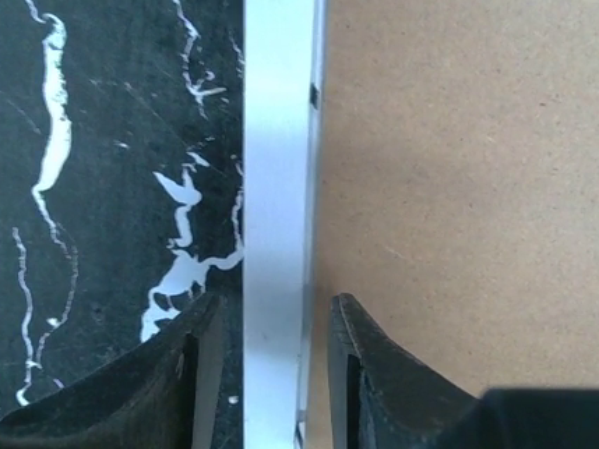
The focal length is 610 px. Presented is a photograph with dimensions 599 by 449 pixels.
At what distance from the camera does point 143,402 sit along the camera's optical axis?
0.08m

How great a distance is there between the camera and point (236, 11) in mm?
146

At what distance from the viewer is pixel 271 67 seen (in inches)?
5.65

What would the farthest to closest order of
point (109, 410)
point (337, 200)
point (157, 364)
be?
point (337, 200) → point (157, 364) → point (109, 410)

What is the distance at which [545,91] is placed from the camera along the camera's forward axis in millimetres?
135

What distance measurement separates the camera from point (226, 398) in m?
0.19

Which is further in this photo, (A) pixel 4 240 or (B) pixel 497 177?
(A) pixel 4 240

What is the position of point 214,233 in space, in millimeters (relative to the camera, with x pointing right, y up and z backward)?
(-24, -3, -169)

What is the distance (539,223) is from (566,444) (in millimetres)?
122

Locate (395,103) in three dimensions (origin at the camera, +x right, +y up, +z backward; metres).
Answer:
(0.022, 0.028, -0.142)

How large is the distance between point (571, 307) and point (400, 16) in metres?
0.08

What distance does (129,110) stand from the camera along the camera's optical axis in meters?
0.16

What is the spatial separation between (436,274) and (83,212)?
3.93 inches

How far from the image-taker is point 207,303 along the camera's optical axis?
14.0 cm

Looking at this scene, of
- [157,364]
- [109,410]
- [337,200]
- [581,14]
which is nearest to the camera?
[109,410]

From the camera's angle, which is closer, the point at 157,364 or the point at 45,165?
the point at 157,364

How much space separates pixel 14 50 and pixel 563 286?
0.503ft

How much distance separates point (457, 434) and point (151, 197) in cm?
13.8

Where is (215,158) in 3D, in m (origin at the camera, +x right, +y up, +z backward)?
(-0.022, 0.017, -0.161)

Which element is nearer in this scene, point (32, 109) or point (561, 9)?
point (561, 9)

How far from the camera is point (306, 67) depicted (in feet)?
0.46

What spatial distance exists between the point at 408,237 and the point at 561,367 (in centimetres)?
5.4

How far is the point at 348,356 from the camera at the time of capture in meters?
0.11
